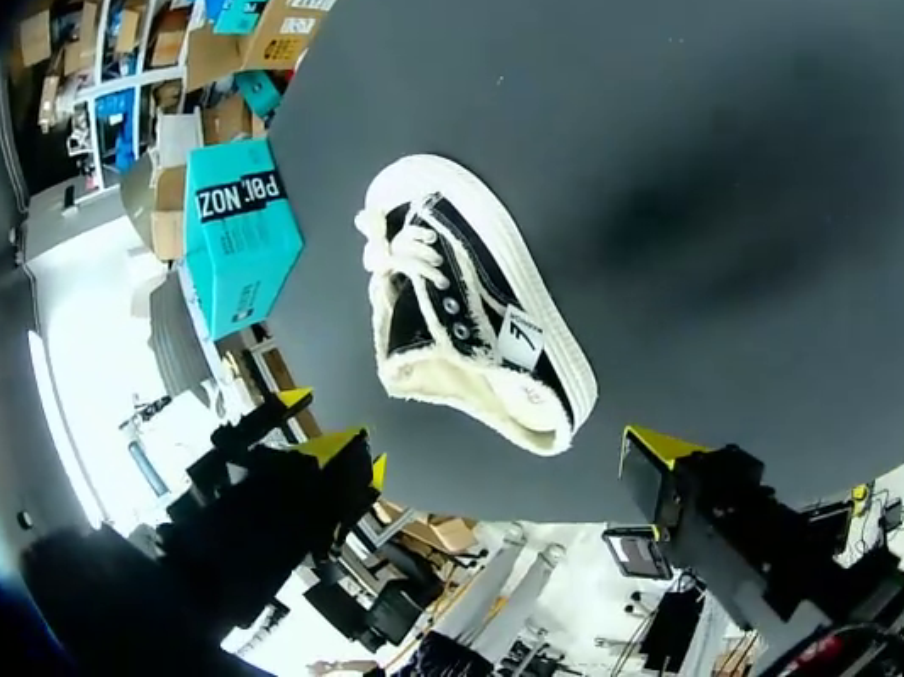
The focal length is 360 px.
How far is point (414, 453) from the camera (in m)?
0.475
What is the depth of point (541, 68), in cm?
21.1
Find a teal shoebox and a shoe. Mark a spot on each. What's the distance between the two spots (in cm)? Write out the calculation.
Teal shoebox: at (243, 250), depth ≈ 39.7 cm
Shoe: at (472, 311), depth ≈ 23.0 cm
Gap across the image ≈ 33.3 cm
Depth gap = 39.7 - 23.0 = 16.7 cm
Total distance = √(gap across the image² + depth gap²) = √(33.3² + 16.7²) = 37.3 cm
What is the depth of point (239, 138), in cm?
127.8
